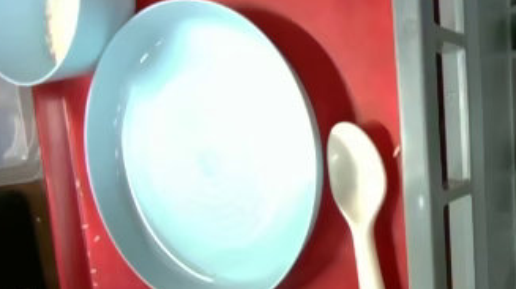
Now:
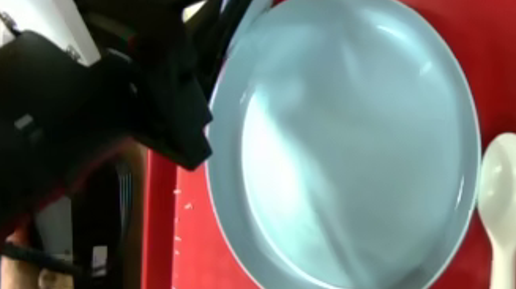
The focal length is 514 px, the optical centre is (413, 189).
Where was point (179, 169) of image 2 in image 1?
[81, 206]
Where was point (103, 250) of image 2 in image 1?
out of view
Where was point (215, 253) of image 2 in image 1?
[127, 278]
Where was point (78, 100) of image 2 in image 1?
moved
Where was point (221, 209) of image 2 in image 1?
[119, 235]
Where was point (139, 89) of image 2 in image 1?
moved
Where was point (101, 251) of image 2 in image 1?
out of view
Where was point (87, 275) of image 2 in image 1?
out of view
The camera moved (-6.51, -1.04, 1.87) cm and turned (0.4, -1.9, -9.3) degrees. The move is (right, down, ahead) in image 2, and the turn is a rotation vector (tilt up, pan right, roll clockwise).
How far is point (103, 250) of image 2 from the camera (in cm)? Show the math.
Match in image 1: out of view, so can't triangulate
Depth: about 39.2 cm
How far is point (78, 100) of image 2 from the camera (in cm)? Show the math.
Match in image 1: it moved, so can't triangulate
Depth: about 19.4 cm
